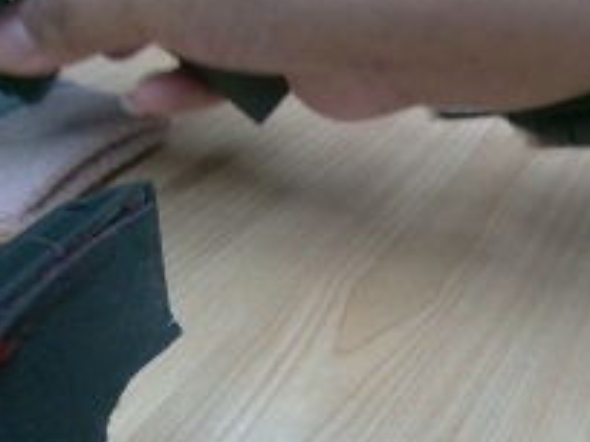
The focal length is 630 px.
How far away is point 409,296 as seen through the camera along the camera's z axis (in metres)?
0.18

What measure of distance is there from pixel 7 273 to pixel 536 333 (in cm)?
13.3

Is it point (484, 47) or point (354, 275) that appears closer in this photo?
point (484, 47)

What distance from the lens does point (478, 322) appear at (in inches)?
6.66

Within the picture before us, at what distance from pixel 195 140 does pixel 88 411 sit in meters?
0.19

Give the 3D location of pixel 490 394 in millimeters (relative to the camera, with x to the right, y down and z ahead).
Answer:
(48, 43, 151)

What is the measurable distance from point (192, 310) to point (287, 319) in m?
0.03

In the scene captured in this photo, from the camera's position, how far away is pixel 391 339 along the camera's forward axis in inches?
6.62

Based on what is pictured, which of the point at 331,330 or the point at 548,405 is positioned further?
the point at 331,330

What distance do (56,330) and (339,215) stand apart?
5.65 inches

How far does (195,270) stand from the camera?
19.8 centimetres

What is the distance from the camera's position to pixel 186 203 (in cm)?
22.7

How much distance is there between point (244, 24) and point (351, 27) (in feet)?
0.09

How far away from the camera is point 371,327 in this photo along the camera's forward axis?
17.2cm

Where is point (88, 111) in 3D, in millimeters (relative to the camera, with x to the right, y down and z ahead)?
(-77, -42, 255)

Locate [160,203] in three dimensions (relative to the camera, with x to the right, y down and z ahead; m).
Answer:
(-0.045, -0.006, 0.229)

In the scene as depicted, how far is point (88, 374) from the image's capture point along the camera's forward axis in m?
0.08

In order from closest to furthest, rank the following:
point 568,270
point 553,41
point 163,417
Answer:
point 553,41
point 163,417
point 568,270

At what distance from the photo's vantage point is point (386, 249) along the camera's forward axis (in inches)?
7.75

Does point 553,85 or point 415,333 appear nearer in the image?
point 553,85

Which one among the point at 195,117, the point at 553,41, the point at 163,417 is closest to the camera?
the point at 553,41

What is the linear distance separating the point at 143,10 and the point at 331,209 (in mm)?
88

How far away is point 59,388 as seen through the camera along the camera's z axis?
0.253ft
